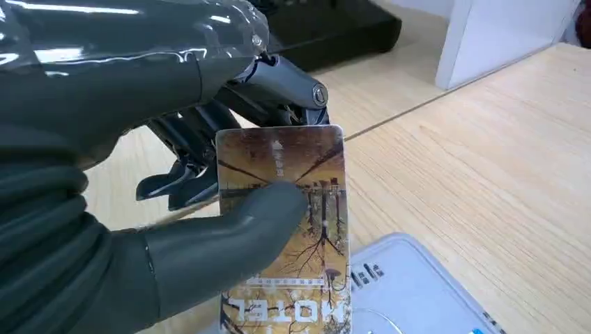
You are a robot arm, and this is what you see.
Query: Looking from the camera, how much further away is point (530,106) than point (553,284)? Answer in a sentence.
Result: In this image, point (530,106) is behind point (553,284) by roughly 12 centimeters.
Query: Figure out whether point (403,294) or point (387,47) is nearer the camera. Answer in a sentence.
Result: Between point (387,47) and point (403,294), the one that comes first in depth is point (403,294).
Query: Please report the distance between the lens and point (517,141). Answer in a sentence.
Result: Point (517,141) sits 23 centimeters from the camera.
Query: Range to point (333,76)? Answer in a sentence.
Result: The estimated depth of point (333,76) from the camera is 34 centimeters.
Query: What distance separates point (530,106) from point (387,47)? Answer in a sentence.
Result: Measured in 3D, the distance from point (530,106) to point (387,47) is 17 centimeters.
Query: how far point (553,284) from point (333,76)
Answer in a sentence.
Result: The actual distance between point (553,284) and point (333,76) is close to 27 centimeters.
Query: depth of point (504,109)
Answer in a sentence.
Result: Point (504,109) sits 27 centimeters from the camera.
